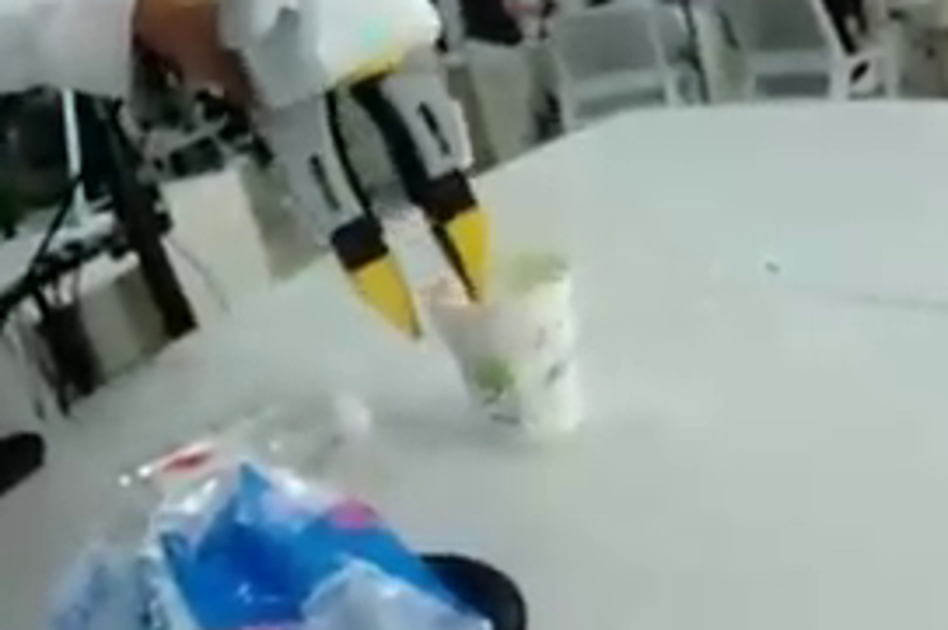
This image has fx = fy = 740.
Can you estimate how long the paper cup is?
Best guess, 8 cm.
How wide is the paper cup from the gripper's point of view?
The paper cup: about 6 cm.
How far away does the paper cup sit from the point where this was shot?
34 cm or so.
